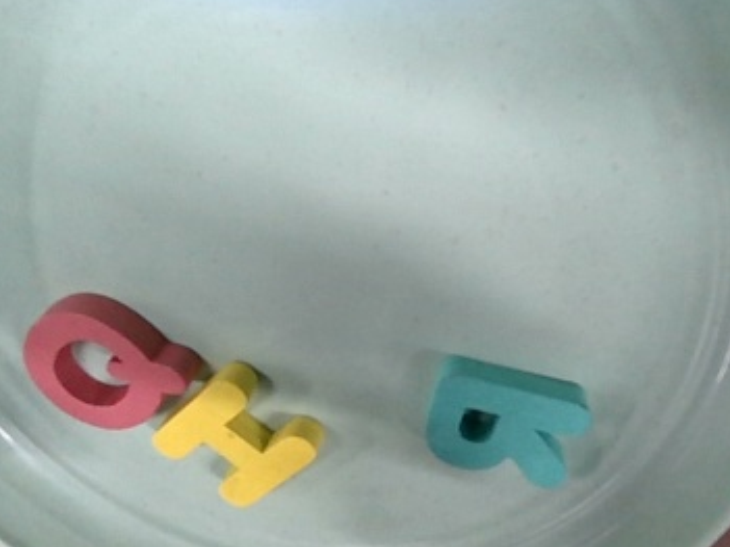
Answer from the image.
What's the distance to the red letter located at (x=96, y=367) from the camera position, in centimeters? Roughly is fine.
From where the picture was taken, the red letter located at (x=96, y=367) is about 19 centimeters away.

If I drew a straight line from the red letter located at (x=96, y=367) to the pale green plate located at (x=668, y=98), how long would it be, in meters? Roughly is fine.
The segment joining the red letter located at (x=96, y=367) and the pale green plate located at (x=668, y=98) has a length of 0.14 meters.

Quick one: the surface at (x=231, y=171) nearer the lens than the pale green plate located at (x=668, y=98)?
No

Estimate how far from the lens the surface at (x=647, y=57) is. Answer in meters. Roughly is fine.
Seen from the camera, the surface at (x=647, y=57) lies at a depth of 0.14 meters.

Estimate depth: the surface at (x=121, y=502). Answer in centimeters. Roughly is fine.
From the lens, the surface at (x=121, y=502) is about 21 centimeters away.

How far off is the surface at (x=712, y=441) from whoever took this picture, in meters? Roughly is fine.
The surface at (x=712, y=441) sits 0.16 meters from the camera.

